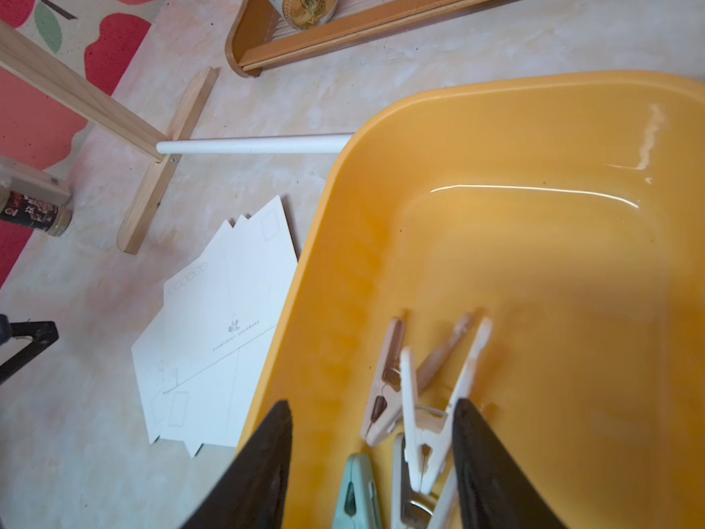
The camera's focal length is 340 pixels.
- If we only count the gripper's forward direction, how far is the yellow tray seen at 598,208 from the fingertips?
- 8.9 centimetres.
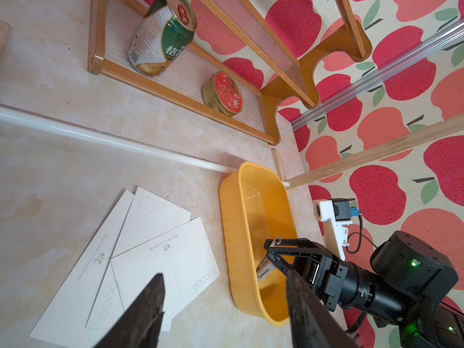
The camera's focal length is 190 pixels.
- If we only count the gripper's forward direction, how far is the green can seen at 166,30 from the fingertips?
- 25.2 centimetres.
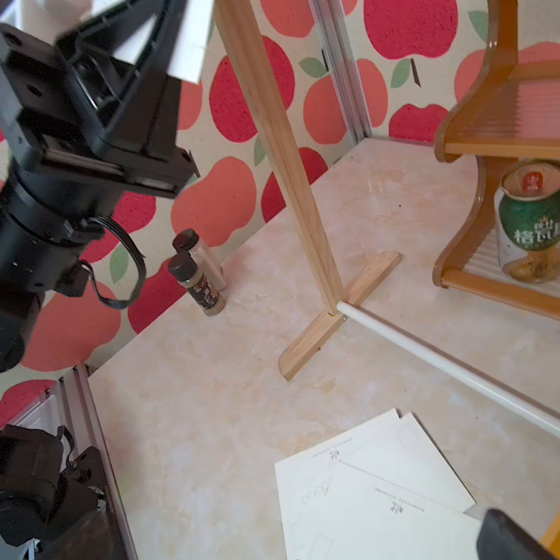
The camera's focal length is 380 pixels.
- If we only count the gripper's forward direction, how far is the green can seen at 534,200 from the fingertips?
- 29.1 centimetres.
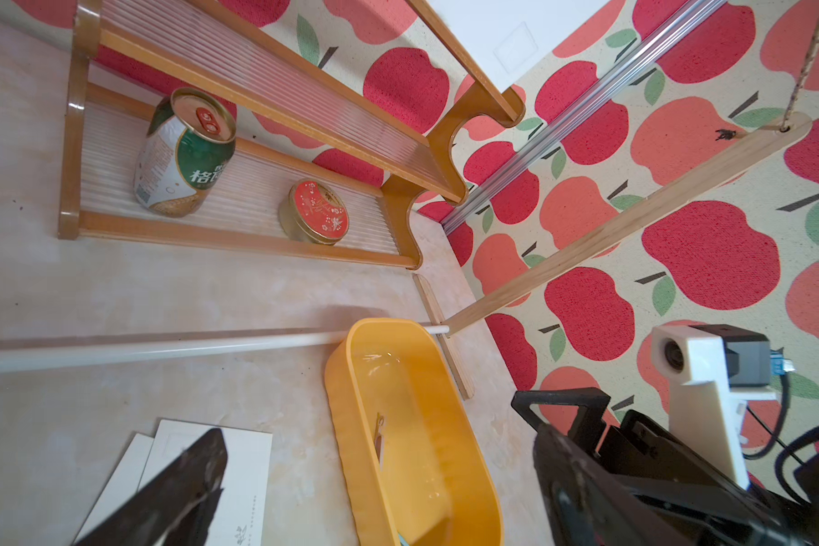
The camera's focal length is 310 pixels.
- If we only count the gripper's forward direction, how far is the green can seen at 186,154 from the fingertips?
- 20.9 centimetres.
